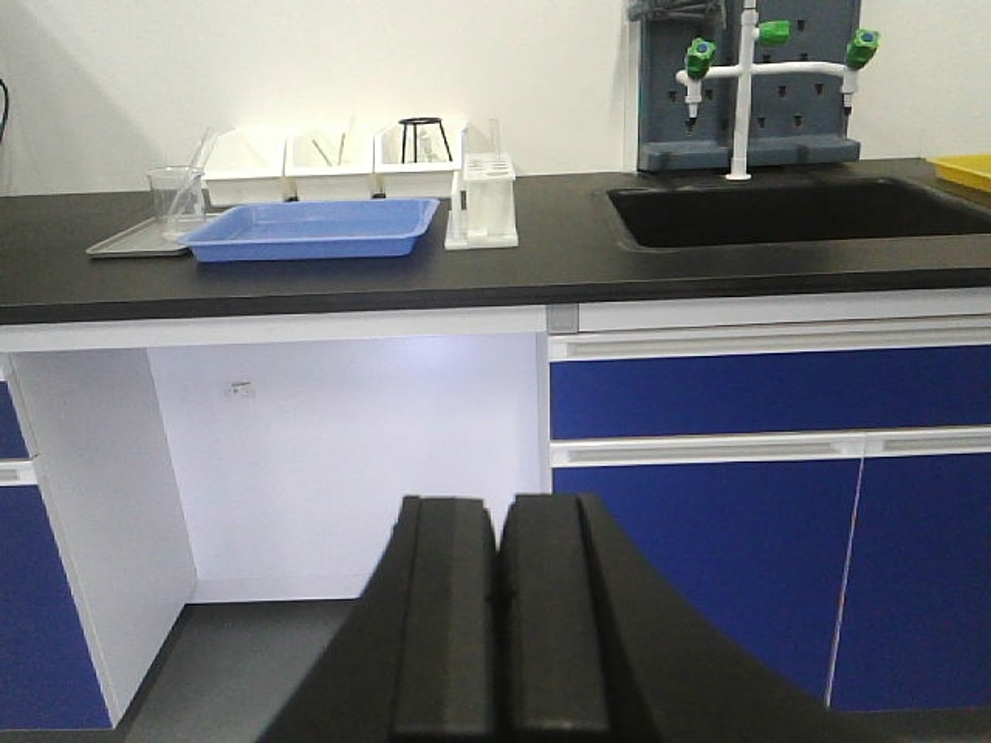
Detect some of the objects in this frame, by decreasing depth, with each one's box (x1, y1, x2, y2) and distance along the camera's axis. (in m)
1. white plastic bin: [204, 127, 294, 206], 1.508 m
2. gray drying rack: [630, 0, 859, 172], 1.467 m
3. white plastic bin: [285, 124, 376, 201], 1.458 m
4. black sink: [609, 178, 991, 249], 1.330 m
5. white plastic bin: [375, 118, 468, 198], 1.320 m
6. yellow plastic tray: [929, 153, 991, 192], 1.239 m
7. blue plastic tray: [180, 198, 438, 262], 1.160 m
8. white flat tray: [87, 218, 189, 259], 1.146 m
9. white lab faucet: [675, 0, 880, 180], 1.118 m

